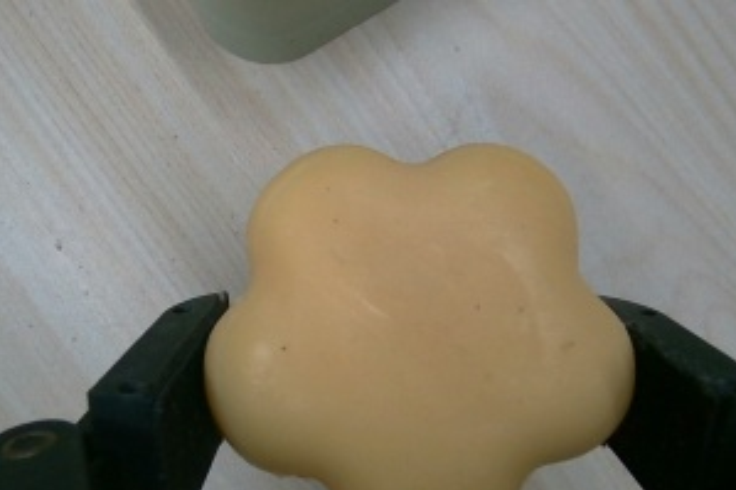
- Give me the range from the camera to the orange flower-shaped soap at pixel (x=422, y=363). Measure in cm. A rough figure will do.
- 7 cm
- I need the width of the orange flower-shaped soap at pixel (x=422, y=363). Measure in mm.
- 57 mm
